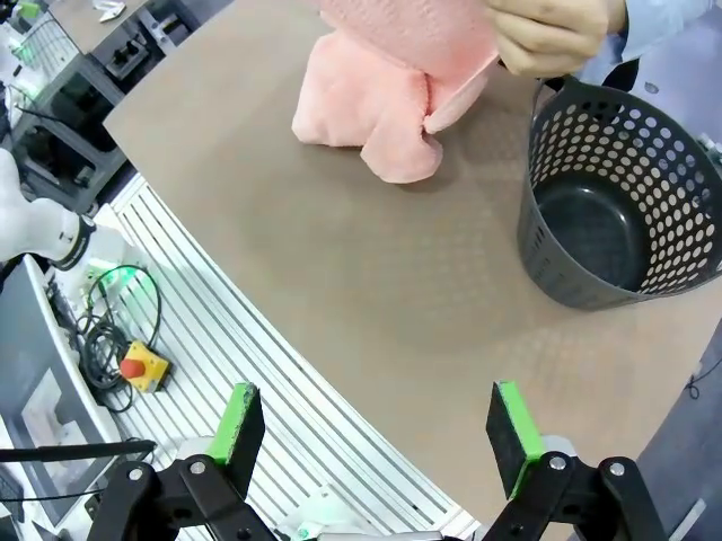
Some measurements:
Locate the towel with one point. [372, 107]
Find which of the spot at [59, 295] and the spot at [344, 303] lies farther from the camera. the spot at [59, 295]
How far is the yellow stop button located at [141, 365] away from the spot at [654, 477]? Answer in centimeters. roughly 169.1 centimeters
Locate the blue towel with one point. can't see any blue towel
Which is nearer in depth, the spot at [179, 420] or the spot at [548, 253]? the spot at [548, 253]
